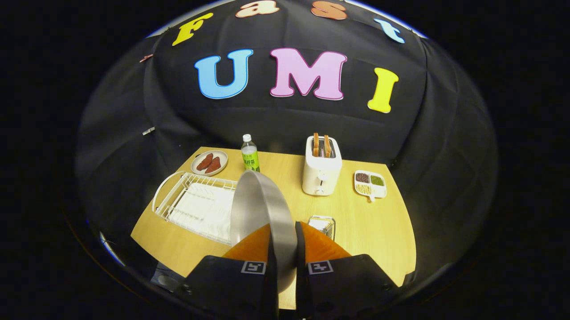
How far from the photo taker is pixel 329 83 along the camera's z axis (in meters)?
0.532

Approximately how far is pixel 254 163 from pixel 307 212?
275 millimetres

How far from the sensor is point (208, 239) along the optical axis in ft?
1.146

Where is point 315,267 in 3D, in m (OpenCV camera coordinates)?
(0.015, 0.066, 0.061)

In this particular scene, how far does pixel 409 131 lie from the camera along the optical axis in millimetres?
646

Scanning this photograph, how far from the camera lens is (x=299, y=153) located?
0.805m

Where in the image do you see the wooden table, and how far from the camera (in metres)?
[374, 226], 0.389 metres

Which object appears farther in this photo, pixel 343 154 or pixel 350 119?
pixel 343 154

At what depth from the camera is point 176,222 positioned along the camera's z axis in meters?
0.362

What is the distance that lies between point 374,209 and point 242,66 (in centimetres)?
87.9

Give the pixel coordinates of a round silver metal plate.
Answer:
(258, 209)

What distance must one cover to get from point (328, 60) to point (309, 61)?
8.6cm

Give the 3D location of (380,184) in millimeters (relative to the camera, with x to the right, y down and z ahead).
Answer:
(384, 91, 526)

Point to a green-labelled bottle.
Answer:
[250, 154]

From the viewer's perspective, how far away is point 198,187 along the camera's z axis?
1.656 ft

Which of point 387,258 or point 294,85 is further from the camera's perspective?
point 294,85

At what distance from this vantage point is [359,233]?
0.378 metres

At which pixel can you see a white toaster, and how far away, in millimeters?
(321,166), 425 millimeters

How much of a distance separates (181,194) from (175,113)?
60.1cm

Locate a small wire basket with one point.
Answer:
(322, 224)

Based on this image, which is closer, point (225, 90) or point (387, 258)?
point (387, 258)

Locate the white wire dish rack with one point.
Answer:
(196, 205)

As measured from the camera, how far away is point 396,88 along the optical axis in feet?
1.587
